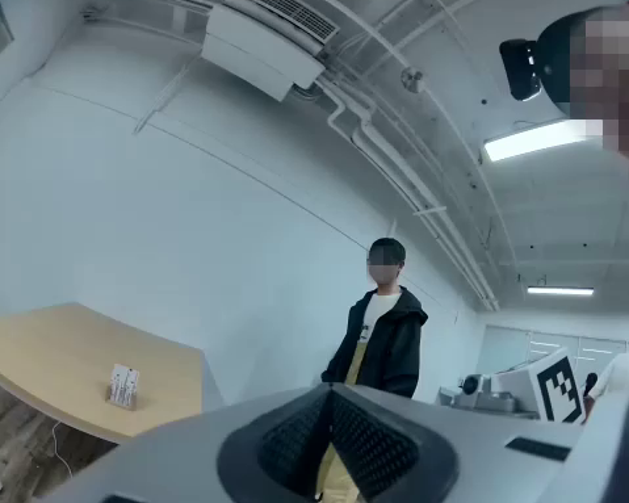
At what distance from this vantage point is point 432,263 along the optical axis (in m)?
2.745

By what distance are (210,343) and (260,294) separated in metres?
0.517

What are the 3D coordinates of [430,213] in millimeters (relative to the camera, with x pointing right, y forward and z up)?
(1296, 2058, 466)

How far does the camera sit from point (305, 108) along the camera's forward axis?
1881 mm

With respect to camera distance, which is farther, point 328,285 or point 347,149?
point 347,149

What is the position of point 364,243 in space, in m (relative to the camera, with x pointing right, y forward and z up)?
(0.525, 2.063, 0.090)

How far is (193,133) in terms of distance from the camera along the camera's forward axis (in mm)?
1344

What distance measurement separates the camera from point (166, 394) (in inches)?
22.40

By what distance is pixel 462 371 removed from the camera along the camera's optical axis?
334.1cm

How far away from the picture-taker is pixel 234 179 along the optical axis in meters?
1.475

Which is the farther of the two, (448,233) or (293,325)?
(448,233)

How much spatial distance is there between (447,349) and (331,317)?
279.9cm

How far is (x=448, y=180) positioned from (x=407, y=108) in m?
0.936

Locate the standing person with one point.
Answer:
[380,331]

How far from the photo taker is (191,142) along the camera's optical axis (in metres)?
1.329

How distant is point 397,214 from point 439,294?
1.540m

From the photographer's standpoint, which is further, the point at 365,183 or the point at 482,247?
the point at 482,247

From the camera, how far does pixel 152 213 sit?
45.93 inches
